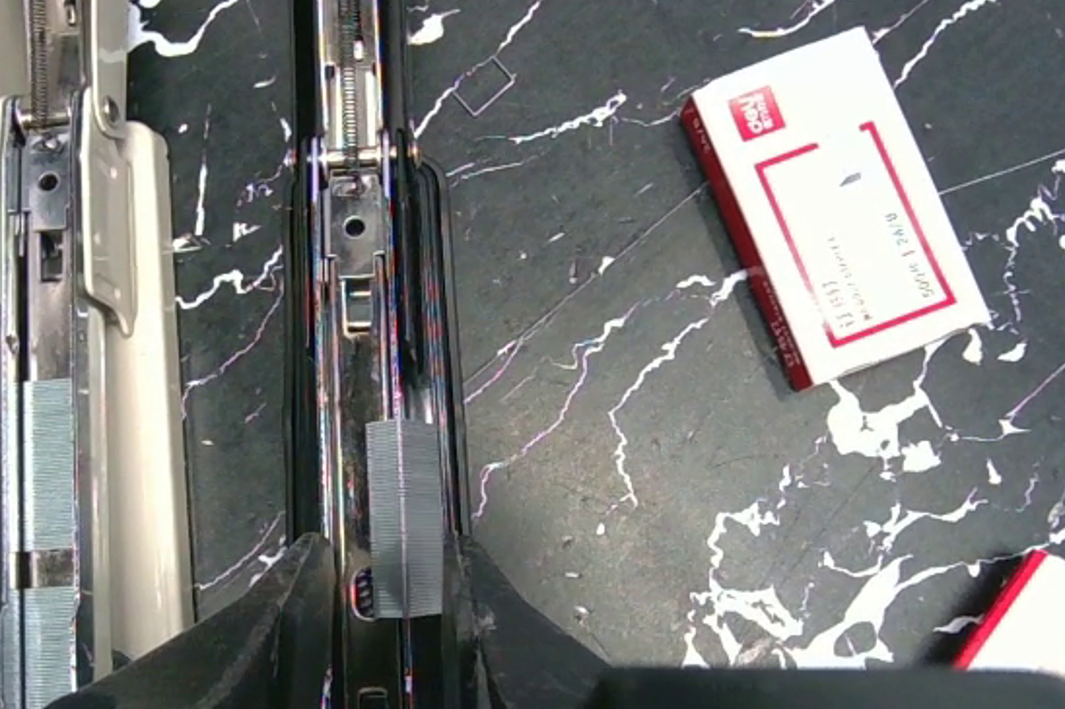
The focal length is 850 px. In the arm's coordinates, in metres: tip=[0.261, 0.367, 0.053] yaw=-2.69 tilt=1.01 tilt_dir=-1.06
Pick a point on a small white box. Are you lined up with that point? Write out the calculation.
Small white box: pixel (799, 135)
Where the gripper would land, going straight down: (384, 553)
Error right in the picture: about 0.086 m
Error up in the picture: about 0.087 m
Picture right, in the arm's axes = (cos(yaw), sin(yaw)) = (cos(-2.69), sin(-2.69)) = (-0.900, -0.436)
Picture up, in the arm's axes = (-sin(yaw), cos(yaw)) = (0.436, -0.900)
Move = error right * picture right + error up * picture up = 0.086 * (-0.900, -0.436) + 0.087 * (0.436, -0.900) = (-0.039, -0.116) m
Goal = tip + move = (0.261, 0.367) + (-0.039, -0.116) = (0.222, 0.251) m
Length of the move = sqrt((-0.039)^2 + (-0.116)^2) = 0.122 m
Lined up (within 0.02 m)? 0.122 >= 0.02, so no
